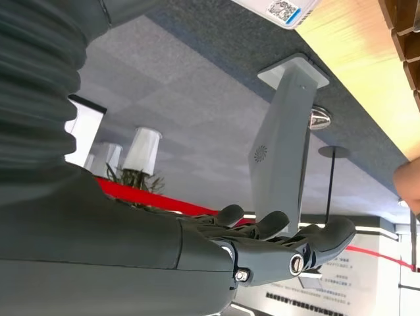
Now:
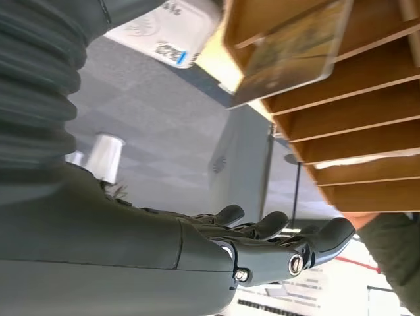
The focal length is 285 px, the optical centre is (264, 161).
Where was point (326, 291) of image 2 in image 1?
[355, 288]
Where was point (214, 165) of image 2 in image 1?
[255, 155]
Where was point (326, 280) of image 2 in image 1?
[356, 276]
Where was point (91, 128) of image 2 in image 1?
[131, 122]
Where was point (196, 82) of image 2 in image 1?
[235, 73]
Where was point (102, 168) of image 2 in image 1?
[141, 160]
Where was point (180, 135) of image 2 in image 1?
[215, 128]
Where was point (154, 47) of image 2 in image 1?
[269, 5]
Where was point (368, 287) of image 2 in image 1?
[400, 286]
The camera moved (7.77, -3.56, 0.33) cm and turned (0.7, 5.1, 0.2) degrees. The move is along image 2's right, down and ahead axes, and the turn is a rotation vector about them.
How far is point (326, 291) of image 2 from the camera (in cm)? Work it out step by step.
Match in image 1: (355, 288)
Lens distortion: small
Without the rotation = (355, 288) rotated by (-0.7, -5.1, -0.2) degrees = (329, 289)
Disparity in x = 329 - 326 = 3 px, too small to triangulate
Depth ≈ 507.7 cm
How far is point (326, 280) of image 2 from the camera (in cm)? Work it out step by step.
Match in image 1: (356, 276)
Lens distortion: small
Without the rotation = (356, 276) rotated by (-0.7, -5.1, -0.2) degrees = (329, 277)
Disparity in x = 329 - 326 = 3 px, too small to triangulate
Depth ≈ 514.7 cm
